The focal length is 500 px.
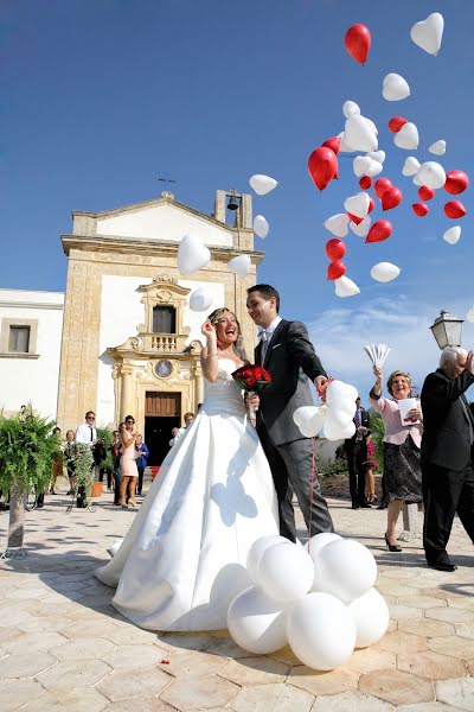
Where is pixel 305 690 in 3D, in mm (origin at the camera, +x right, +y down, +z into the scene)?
(263, 1289, 1915)

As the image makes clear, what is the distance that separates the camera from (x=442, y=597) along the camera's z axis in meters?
3.21

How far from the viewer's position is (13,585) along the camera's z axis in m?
3.54

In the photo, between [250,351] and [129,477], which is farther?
[250,351]

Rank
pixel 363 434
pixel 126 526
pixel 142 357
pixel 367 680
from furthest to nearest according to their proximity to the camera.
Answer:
pixel 142 357 → pixel 363 434 → pixel 126 526 → pixel 367 680

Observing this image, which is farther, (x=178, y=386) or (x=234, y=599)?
(x=178, y=386)

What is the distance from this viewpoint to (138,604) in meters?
2.70

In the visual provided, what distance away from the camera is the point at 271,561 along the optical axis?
220cm

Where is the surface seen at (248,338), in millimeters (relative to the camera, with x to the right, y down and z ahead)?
(478, -730, 21062)

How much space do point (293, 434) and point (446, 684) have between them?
4.95 feet

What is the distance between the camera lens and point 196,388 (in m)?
20.4

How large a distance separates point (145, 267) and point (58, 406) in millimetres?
6737

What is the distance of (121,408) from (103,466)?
6308mm

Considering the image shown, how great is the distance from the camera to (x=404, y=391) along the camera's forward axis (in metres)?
5.25

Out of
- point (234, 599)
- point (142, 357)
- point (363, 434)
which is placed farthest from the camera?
point (142, 357)

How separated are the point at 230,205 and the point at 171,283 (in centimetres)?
582

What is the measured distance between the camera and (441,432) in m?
4.09

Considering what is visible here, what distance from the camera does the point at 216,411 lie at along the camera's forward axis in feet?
10.6

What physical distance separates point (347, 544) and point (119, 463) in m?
8.14

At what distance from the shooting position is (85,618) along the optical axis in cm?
279

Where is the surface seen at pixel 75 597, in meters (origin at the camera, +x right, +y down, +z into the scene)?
(-1.06, 1.57, 3.24)

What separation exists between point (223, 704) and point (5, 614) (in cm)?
171

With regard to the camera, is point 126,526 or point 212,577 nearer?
point 212,577
